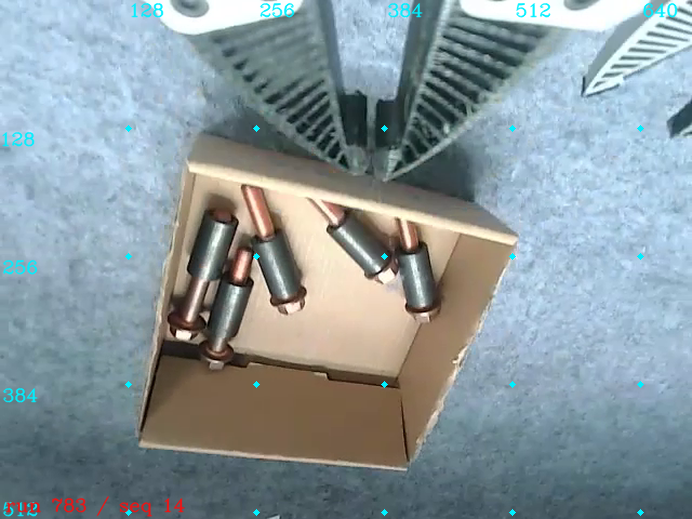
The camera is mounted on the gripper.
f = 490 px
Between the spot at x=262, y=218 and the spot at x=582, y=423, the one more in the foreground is the spot at x=262, y=218.
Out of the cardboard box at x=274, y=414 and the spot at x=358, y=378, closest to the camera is the cardboard box at x=274, y=414.
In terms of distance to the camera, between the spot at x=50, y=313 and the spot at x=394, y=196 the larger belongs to the spot at x=50, y=313.
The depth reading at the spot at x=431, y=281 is 271 millimeters.
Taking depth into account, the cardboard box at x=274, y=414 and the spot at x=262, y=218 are 110 millimeters apart.
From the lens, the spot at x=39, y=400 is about 286 millimeters away.
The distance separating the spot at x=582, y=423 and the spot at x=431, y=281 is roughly 194 millimeters.
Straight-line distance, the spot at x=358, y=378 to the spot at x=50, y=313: 181 millimeters.
